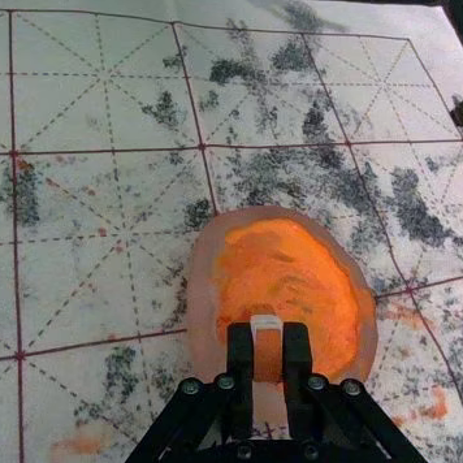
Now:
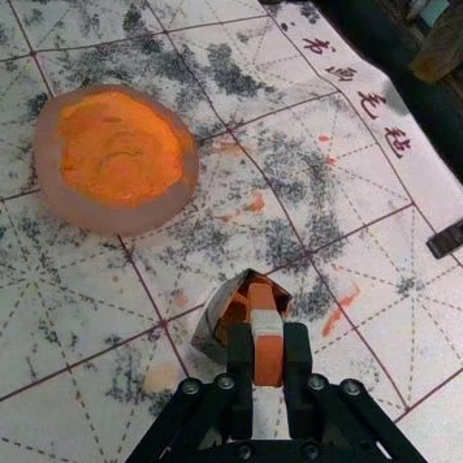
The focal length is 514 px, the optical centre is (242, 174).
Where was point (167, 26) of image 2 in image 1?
[350, 136]
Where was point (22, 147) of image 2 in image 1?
[172, 268]
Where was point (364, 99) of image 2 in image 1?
out of view
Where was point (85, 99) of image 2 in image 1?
[255, 224]
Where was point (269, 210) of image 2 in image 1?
[452, 420]
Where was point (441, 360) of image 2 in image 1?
out of view
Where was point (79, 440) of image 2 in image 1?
out of view
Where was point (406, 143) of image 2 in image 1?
out of view
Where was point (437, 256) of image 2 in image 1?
out of view
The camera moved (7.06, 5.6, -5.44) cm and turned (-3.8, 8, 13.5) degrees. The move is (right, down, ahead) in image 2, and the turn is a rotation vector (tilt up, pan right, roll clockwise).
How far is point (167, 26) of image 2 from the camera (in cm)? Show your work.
Match in image 1: (350, 136)
Lens distortion: small
Without the rotation = (350, 136) rotated by (3.8, -8, -13.5) degrees = (262, 87)
Shift in x = 262 − 167 = 95 px
Pixels from centre = 262 − 242 = 20 px
Depth = (focal length × move right − pixels from centre × move ahead) / shift = (514 × 7.06 − 20 × (-5.44)) / 95 = (3628.84 − (-108.8)) / 95 = 3737.64 / 95 = 39.3 cm
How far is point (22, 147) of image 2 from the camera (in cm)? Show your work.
Match in image 1: (172, 268)
Lens distortion: small
Without the rotation = (172, 268) rotated by (3.8, -8, -13.5) degrees = (119, 258)
Shift in y = 258 − 147 = 111 px
Pixels from centre = 258 − 174 = 84 px
Depth = (focal length × move down − pixels from centre × move ahead) / shift = (514 × 5.6 − 84 × (-5.44)) / 111 = (2878.4 − (-456.96)) / 111 = 3335.36 / 111 = 30.0 cm
